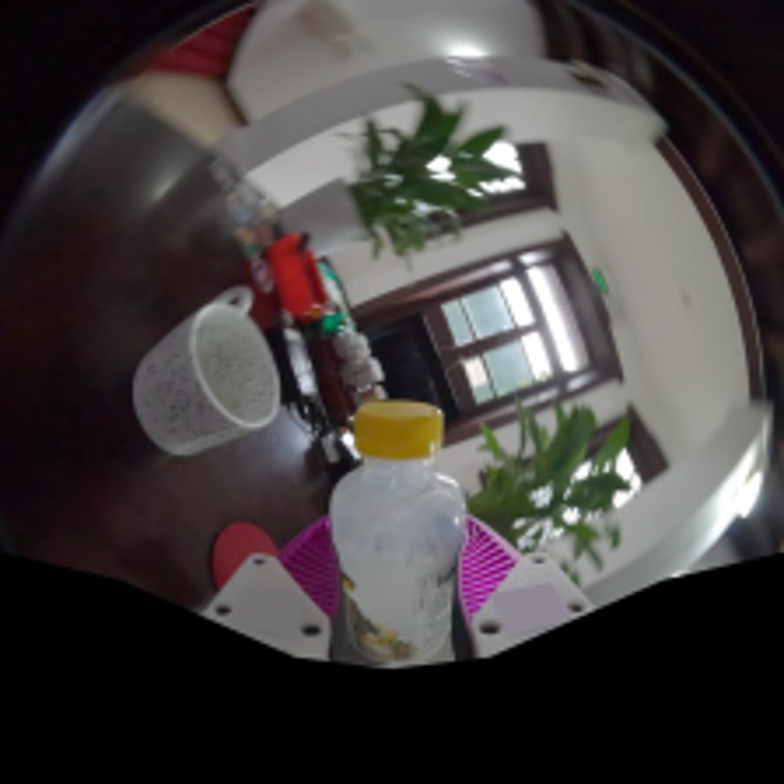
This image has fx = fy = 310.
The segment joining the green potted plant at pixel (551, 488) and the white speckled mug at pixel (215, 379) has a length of 636 millimeters.
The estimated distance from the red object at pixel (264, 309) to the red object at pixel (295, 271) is 90 millimeters.
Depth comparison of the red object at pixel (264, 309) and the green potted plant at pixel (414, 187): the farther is the green potted plant.
